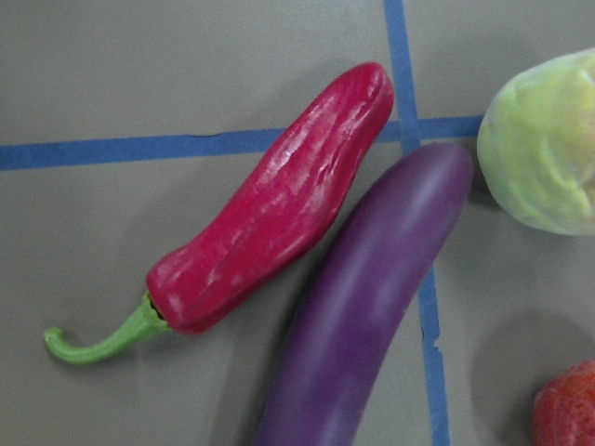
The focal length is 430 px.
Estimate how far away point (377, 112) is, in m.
0.179
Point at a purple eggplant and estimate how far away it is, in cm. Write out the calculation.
Location: (381, 255)
Edges: (317, 277), (401, 316)
Size in pixels = √((401 − 317)² + (316 − 277)²) = 93 px
Real size ≈ 3.7 cm
Depth = focal length × real size / size in pixels = 430 × 3.7 / 93 = 17.1 cm
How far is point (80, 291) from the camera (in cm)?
17.7
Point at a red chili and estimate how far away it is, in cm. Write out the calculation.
Location: (285, 204)
Edges: (161, 330), (393, 90)
Size in pixels = √((393 − 161)² + (330 − 90)²) = 334 px
Real size ≈ 13.5 cm
Depth = focal length × real size / size in pixels = 430 × 13.5 / 334 = 17.4 cm
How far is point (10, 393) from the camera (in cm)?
17.2
